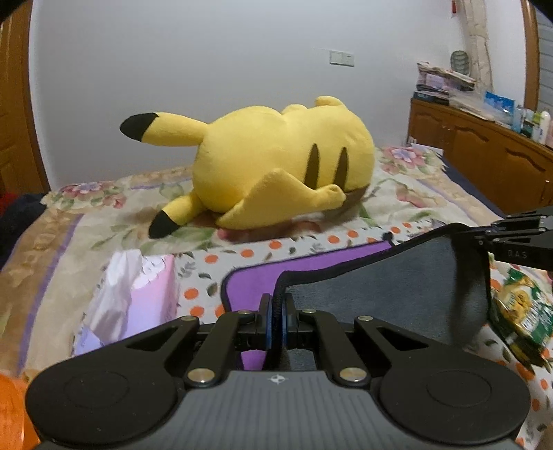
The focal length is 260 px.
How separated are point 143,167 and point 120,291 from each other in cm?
143.1

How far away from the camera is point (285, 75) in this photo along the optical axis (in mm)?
1277

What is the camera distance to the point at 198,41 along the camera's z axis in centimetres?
103.6

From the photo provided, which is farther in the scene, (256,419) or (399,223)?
(399,223)

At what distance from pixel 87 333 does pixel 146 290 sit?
0.275ft

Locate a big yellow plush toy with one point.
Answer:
(277, 166)

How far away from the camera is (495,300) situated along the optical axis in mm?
258

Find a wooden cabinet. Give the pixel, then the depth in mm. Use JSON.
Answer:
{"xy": [484, 155], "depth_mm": 1031}

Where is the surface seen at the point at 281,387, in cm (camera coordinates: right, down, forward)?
(0.1, 3.6, 5.6)

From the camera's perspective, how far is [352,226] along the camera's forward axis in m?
0.513

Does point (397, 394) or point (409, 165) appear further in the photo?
point (409, 165)

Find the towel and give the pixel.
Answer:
[380, 277]

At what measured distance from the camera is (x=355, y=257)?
15.40 inches

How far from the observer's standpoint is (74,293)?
0.316 m

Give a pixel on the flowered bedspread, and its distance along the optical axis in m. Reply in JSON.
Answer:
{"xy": [103, 214], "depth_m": 0.520}

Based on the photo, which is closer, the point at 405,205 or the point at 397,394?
the point at 397,394

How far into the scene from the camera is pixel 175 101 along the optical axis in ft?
3.947

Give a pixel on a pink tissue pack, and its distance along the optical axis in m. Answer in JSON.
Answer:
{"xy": [138, 294], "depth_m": 0.242}

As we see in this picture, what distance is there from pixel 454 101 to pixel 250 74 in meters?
1.255

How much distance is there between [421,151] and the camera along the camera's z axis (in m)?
0.880

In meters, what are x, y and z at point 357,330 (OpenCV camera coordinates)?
(0.029, 0.034, 0.089)

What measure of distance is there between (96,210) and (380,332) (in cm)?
67.2
